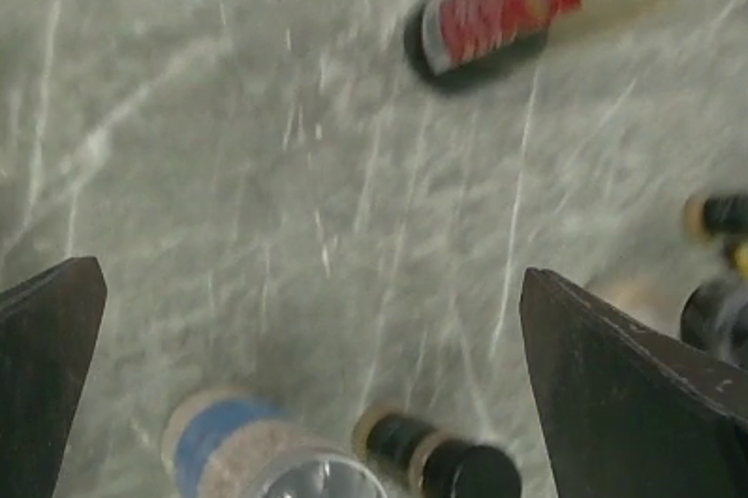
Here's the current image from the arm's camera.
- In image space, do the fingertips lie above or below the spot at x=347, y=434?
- above
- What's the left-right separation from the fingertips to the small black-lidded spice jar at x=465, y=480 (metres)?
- 0.060 metres to the right
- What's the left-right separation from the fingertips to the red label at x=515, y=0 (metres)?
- 0.085 metres to the right
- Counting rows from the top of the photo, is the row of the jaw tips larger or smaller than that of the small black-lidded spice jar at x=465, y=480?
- smaller
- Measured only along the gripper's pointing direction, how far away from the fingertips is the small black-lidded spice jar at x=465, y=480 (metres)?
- 0.027 metres
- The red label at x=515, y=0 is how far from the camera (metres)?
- 0.341 metres
